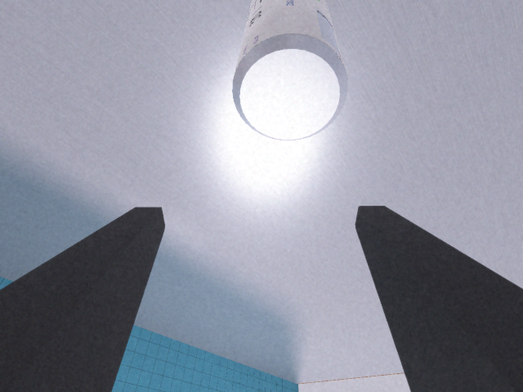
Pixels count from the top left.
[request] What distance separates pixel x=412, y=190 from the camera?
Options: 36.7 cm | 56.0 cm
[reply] 36.7 cm
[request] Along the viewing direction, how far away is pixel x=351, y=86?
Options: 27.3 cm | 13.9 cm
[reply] 27.3 cm
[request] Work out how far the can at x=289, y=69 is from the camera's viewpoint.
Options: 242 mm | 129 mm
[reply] 129 mm
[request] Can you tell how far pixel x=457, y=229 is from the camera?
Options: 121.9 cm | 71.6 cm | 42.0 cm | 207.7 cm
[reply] 42.0 cm
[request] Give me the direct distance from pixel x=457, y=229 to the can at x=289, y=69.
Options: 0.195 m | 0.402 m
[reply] 0.402 m
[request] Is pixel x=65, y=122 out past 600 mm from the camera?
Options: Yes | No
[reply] No
